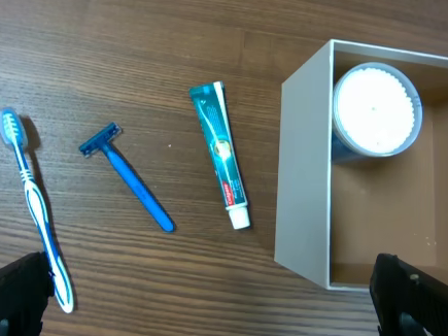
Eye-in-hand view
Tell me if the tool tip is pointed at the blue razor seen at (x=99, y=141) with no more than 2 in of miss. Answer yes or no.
No
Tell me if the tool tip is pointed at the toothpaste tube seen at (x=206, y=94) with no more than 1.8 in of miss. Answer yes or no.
Yes
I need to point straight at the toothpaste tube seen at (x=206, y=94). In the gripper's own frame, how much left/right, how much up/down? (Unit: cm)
Left: 0.6 cm / down: 2.3 cm
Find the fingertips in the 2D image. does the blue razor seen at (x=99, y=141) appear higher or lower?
Higher
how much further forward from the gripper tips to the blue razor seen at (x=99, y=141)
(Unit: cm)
20.7 cm
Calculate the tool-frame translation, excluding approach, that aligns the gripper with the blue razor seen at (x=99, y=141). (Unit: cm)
Left: 10.3 cm / down: 5.4 cm
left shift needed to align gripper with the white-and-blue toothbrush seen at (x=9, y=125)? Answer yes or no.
Yes
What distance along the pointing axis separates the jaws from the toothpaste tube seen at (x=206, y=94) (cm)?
25.1 cm
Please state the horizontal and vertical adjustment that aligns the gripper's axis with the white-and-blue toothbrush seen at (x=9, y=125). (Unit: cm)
Left: 17.3 cm / down: 3.3 cm
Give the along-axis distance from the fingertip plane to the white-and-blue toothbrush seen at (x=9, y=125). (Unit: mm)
194 mm
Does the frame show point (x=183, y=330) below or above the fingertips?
Below
